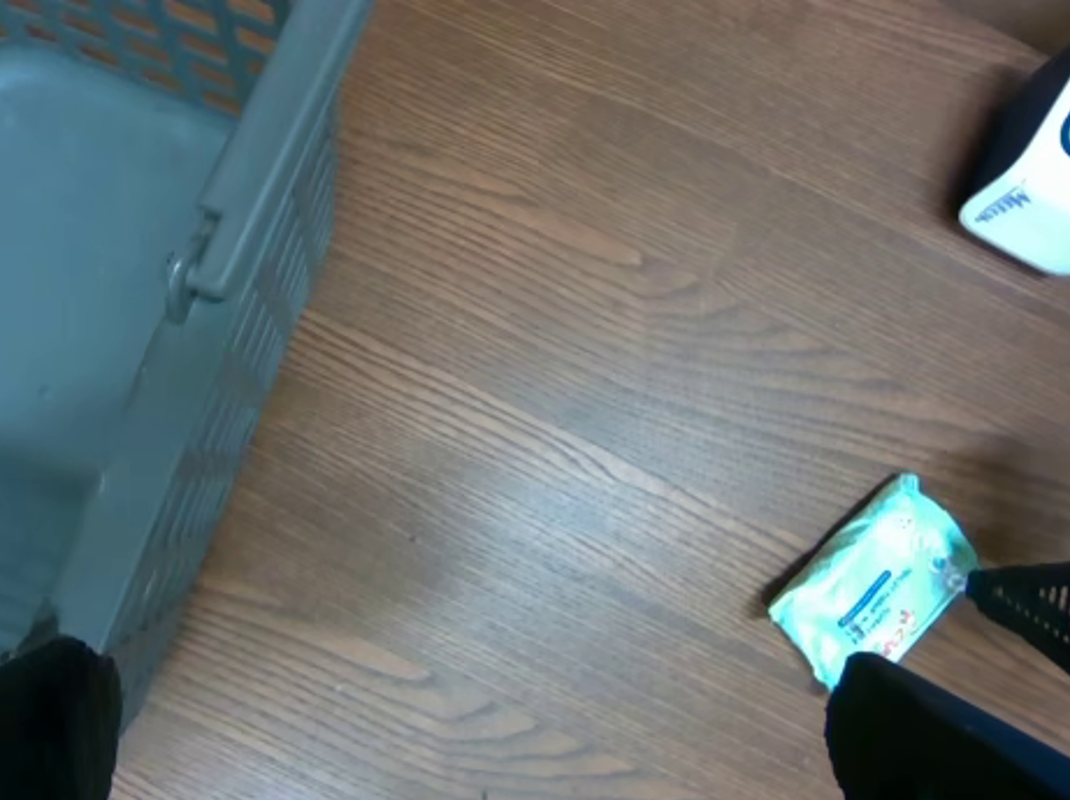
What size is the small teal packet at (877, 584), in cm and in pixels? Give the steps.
Actual span ≈ 12.3 cm
Edge pixels: (806, 656), (947, 515)
Span in the image = √((947 − 806)² + (656 − 515)²) = 199 px
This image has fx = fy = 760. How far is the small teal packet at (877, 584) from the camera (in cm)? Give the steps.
Distance from the camera = focal length × actual span ÷ span in the image = 760 × 12.3 ÷ 199 = 47.0 cm
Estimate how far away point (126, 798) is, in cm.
42.0
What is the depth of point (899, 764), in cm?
8.2
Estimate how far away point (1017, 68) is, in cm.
50.2
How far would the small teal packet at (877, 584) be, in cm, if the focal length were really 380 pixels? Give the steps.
Distance from the camera = focal length × actual span ÷ span in the image = 380 × 12.3 ÷ 199 = 23.5 cm
